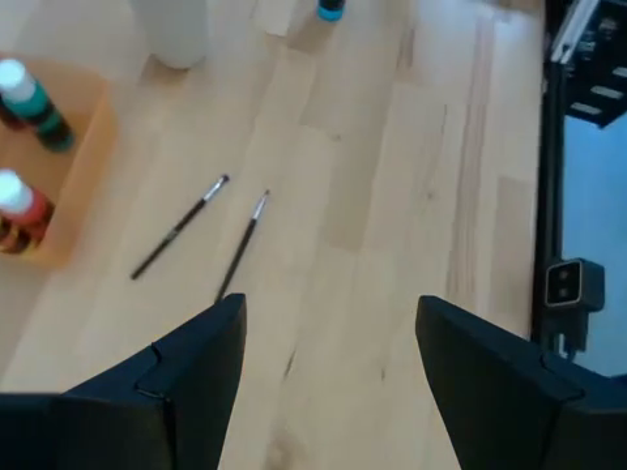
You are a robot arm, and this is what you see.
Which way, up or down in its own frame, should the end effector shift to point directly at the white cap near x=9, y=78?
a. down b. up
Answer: b
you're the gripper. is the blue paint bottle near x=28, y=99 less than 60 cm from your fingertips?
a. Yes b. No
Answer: a
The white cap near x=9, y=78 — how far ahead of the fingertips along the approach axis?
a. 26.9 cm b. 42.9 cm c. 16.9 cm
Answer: a
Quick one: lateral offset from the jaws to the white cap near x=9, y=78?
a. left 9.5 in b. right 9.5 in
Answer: a
